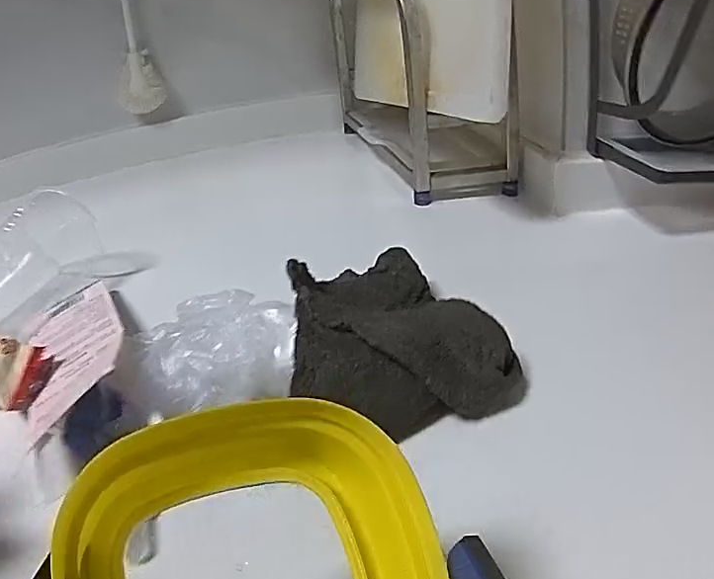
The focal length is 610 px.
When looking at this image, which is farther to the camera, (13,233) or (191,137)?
(191,137)

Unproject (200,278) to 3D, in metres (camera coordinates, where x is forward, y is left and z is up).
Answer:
(0.354, 0.092, 0.008)

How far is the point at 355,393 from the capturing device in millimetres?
221

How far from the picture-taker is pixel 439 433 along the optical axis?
0.232 m

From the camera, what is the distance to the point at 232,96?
0.581m

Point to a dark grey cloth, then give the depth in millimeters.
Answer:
(395, 336), 227 millimeters

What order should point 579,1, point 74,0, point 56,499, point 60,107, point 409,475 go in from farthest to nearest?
point 60,107
point 74,0
point 579,1
point 56,499
point 409,475

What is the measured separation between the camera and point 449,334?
0.234 meters

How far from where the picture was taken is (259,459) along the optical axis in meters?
0.109

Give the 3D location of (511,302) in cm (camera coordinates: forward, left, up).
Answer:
(31.2, -8.1, -0.5)

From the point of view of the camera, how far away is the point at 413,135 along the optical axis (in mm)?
409

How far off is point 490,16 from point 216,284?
0.220m

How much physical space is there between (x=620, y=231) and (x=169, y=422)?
364mm

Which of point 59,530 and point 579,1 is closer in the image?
point 59,530

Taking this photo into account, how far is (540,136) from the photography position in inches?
16.34

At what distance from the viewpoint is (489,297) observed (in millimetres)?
318

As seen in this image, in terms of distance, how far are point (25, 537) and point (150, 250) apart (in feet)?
0.787

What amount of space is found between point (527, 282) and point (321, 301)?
13.9 centimetres
